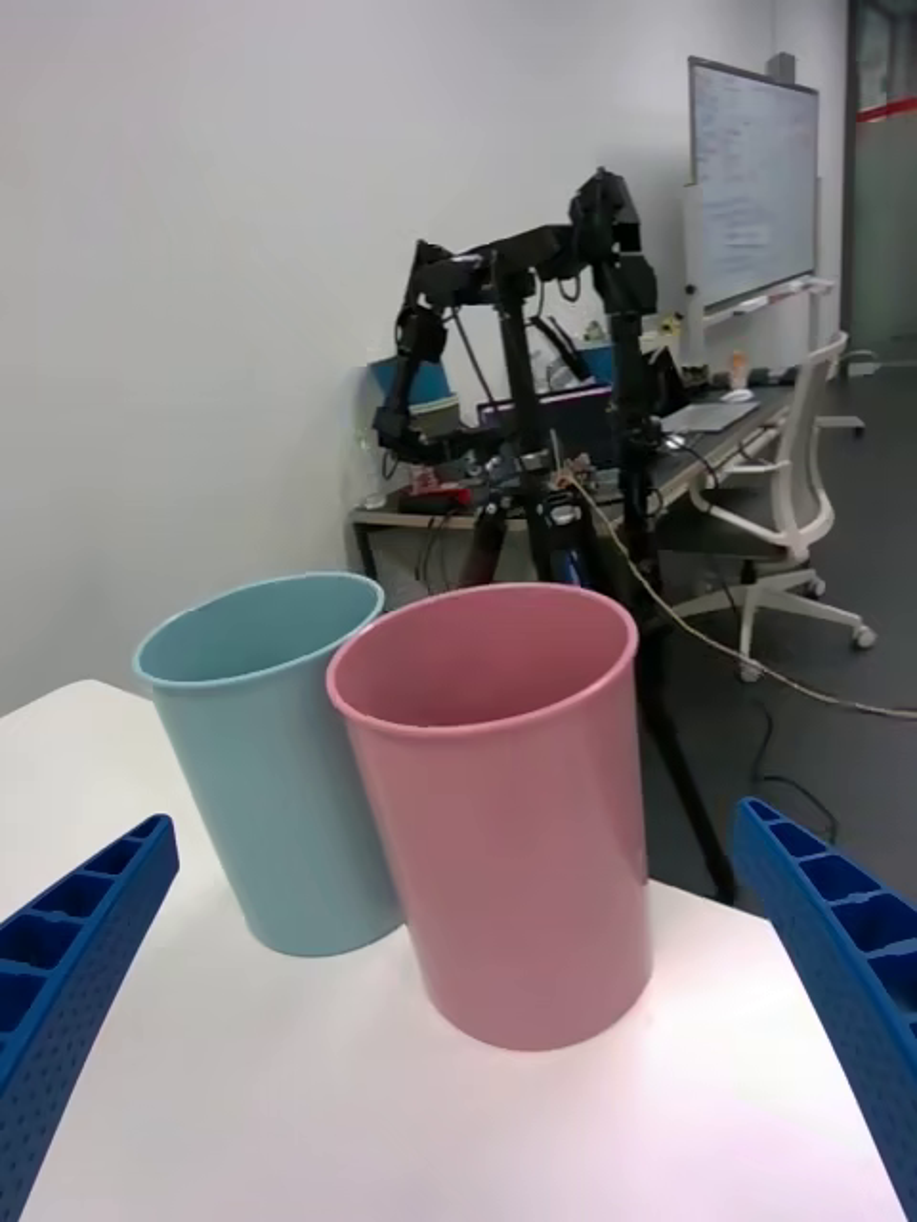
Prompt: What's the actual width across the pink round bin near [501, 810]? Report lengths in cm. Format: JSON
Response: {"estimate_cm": 14.1}

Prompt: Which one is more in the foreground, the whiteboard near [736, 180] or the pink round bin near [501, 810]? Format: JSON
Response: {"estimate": "pink round bin"}

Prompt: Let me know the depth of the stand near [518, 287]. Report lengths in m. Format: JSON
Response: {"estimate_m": 0.867}

